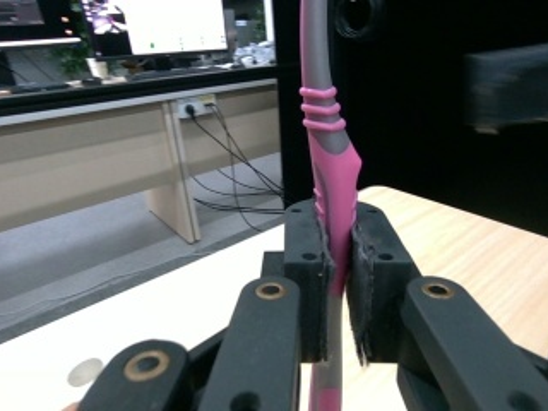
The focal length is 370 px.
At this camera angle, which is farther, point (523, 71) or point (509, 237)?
point (509, 237)

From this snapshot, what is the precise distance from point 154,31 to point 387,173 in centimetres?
119.0

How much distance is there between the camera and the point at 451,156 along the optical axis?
1.161 meters

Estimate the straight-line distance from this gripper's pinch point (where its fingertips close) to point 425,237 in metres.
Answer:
0.412

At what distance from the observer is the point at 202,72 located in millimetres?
1116

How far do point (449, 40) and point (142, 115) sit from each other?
3.657 feet

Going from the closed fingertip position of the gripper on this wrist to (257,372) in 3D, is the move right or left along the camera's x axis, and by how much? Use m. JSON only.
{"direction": "left", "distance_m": 0.020}

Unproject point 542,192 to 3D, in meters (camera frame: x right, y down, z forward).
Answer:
(0.752, -0.036, 0.984)

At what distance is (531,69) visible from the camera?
117mm

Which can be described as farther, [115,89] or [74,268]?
[74,268]

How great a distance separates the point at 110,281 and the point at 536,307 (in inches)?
62.25

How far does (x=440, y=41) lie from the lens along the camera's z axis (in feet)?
3.518

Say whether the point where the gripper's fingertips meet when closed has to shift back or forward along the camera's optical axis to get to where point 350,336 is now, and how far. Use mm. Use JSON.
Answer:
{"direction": "forward", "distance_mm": 222}

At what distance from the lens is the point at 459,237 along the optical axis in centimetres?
47.2

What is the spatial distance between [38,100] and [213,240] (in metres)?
1.039

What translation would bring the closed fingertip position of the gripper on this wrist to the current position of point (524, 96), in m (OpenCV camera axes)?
(0.067, -0.045, 0.007)

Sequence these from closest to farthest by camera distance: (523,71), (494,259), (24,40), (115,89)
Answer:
(523,71)
(494,259)
(115,89)
(24,40)

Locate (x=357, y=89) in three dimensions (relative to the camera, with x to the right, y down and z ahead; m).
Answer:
(0.306, -0.424, 1.343)

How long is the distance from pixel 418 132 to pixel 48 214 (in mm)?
1363

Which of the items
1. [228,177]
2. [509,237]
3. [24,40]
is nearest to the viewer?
[509,237]

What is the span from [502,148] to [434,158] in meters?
0.218

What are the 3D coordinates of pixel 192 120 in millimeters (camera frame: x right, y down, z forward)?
(-337, -355, 1588)

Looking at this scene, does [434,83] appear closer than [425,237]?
No

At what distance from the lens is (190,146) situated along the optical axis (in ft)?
5.352

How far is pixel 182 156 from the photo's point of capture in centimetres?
160.8

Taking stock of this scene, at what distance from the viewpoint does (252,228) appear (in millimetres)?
1880

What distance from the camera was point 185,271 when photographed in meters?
0.460
